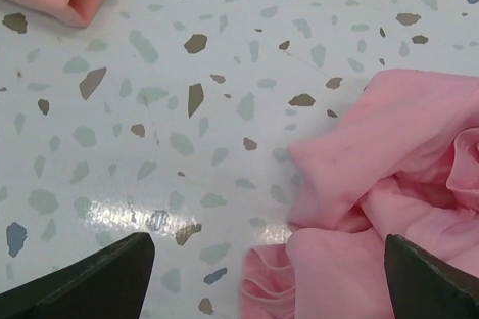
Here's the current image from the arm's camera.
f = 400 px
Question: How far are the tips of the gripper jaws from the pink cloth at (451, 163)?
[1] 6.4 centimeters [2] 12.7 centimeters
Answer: [2]

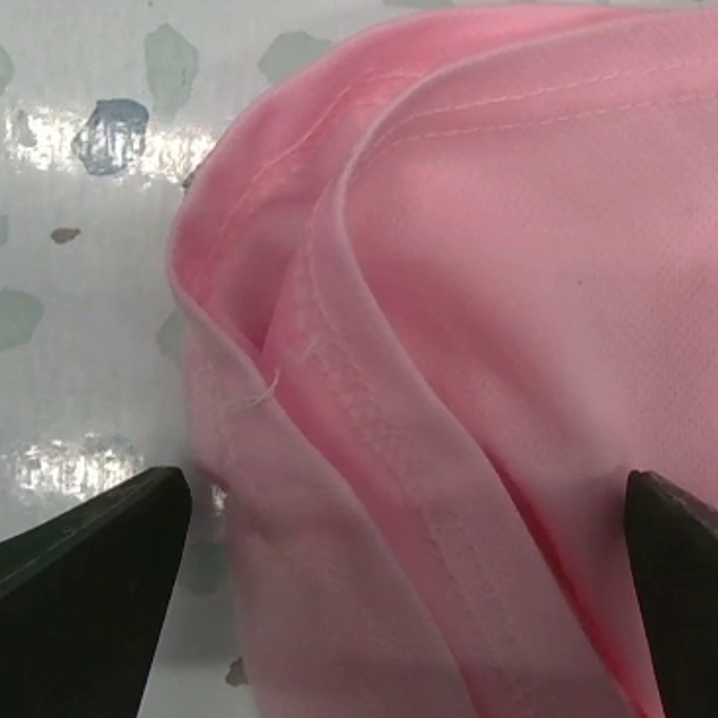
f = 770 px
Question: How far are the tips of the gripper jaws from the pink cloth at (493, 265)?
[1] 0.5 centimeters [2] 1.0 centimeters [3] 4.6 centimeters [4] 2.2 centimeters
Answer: [3]

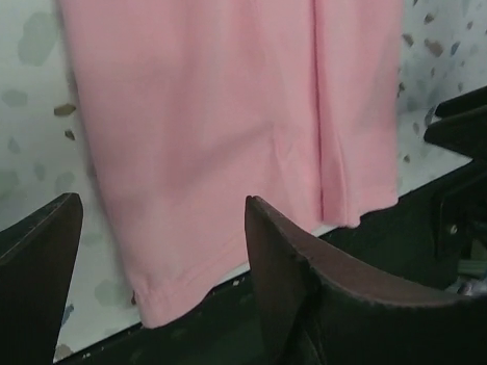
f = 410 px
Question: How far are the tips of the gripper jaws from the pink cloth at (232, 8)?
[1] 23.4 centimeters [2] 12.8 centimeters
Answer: [2]

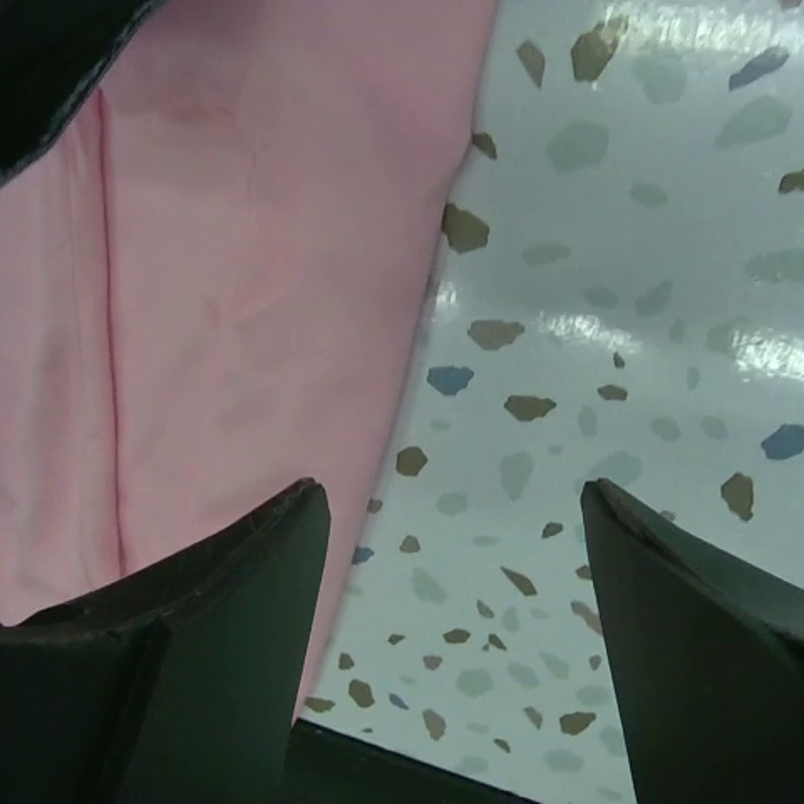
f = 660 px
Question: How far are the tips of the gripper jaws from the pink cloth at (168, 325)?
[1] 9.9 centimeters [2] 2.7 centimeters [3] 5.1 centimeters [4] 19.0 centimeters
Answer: [4]

